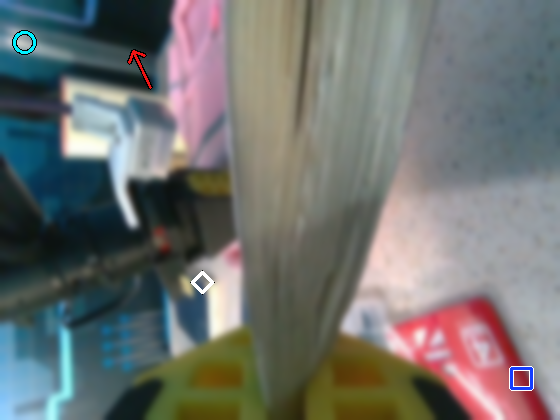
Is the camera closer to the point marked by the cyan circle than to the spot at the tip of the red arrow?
Yes.

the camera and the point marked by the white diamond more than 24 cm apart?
Yes.

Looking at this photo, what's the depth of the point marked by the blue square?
It's 18.2 cm away.

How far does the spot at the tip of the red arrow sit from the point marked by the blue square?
That's roughly 97.4 cm.

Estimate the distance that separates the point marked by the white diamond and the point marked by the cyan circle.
Looks like 66.8 cm.

